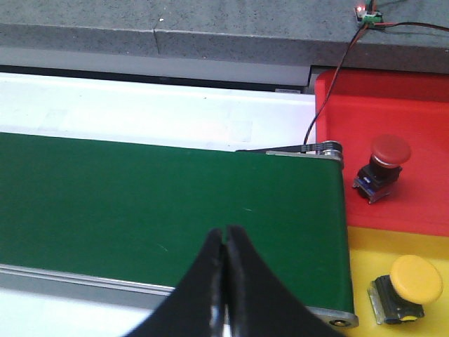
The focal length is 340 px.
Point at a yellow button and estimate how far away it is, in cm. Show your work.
Pixel: (417, 281)
Edges: (407, 299), (426, 260)
Span in pixels = √((426 - 407)² + (299 - 260)²) = 43 px
Physical span ≈ 3.5 cm
Distance from the camera = focal length · physical span / span in pixels = 340 · 3.5 / 43 = 27.7 cm
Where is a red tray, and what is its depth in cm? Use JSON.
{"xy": [370, 104], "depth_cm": 49.3}
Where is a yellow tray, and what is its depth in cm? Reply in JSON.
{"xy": [374, 247], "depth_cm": 35.3}
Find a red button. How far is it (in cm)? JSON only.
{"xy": [390, 149], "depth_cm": 34.3}
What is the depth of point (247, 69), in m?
0.51
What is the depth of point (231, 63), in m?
0.51
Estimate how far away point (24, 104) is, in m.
0.54
